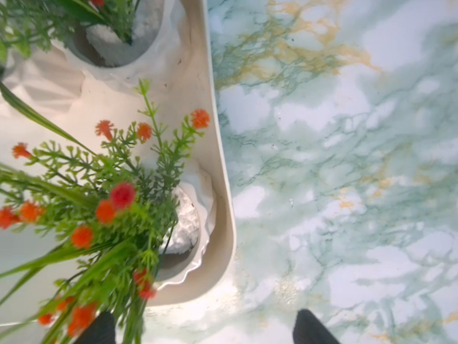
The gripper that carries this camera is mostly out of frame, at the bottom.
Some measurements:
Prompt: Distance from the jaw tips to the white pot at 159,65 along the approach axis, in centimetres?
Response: 12.5

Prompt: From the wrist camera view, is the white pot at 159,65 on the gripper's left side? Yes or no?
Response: Yes.

